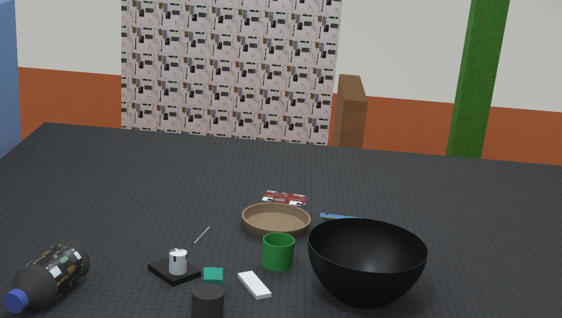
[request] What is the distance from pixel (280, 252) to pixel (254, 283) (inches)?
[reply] 2.9
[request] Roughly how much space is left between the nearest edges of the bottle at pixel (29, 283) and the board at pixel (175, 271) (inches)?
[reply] 3.7
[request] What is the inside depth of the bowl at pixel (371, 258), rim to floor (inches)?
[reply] 3.2
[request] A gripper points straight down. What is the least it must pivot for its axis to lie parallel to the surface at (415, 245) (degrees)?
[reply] 9
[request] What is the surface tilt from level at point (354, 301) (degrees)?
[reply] 50
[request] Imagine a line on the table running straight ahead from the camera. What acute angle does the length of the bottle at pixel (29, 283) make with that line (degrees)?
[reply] 16
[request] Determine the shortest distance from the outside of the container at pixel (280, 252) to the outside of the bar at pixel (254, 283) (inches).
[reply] 1.2
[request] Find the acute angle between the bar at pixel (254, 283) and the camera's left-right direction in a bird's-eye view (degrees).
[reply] 64
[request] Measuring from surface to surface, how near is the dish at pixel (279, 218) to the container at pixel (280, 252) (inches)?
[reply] 2.1
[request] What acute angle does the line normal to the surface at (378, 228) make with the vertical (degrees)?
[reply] 83
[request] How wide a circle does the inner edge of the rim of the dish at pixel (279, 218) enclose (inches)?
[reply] 4.7
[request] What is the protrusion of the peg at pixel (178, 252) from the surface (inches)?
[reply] 1.3
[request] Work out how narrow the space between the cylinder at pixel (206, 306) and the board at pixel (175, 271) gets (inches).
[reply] 2.8
